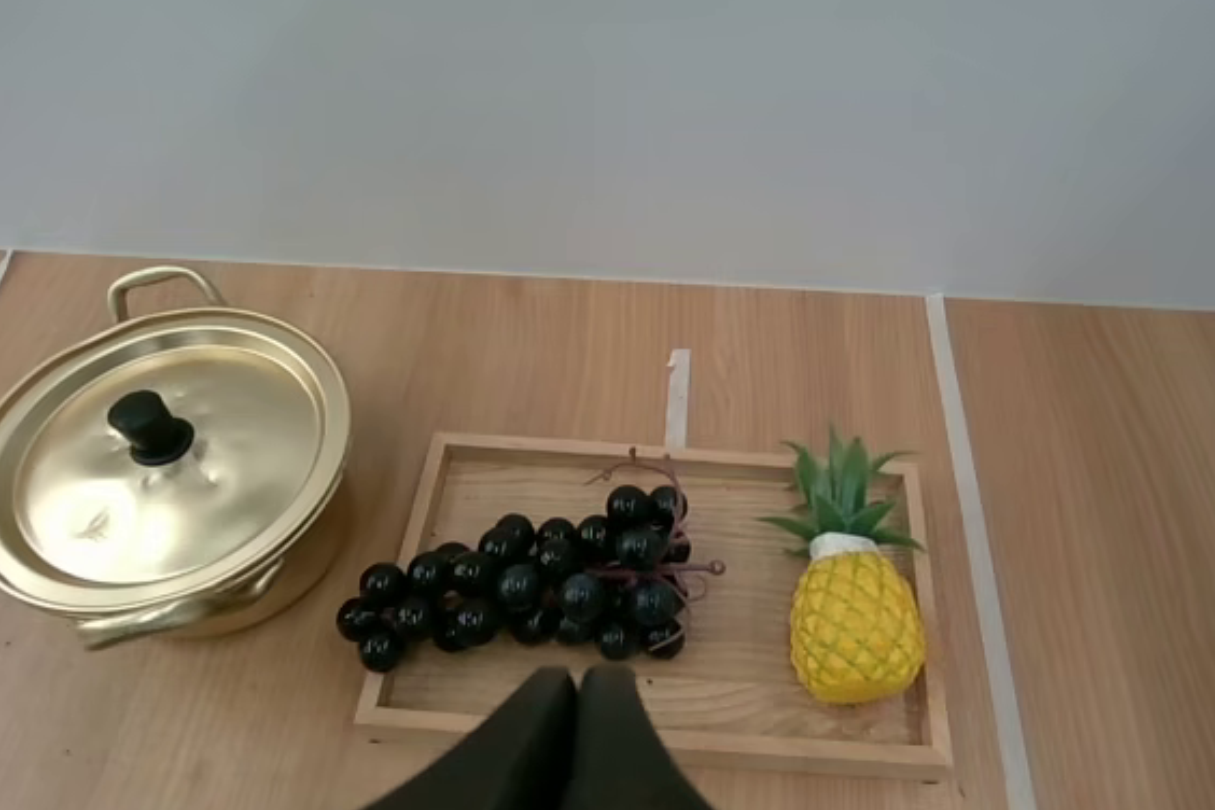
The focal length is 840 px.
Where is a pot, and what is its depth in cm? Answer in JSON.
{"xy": [164, 459], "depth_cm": 37.2}
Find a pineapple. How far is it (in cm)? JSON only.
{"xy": [854, 615], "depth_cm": 35.2}
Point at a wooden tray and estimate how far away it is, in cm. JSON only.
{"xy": [729, 705], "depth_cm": 38.8}
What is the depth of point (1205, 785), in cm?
37.9
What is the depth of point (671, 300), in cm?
54.3
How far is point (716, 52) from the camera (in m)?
0.419
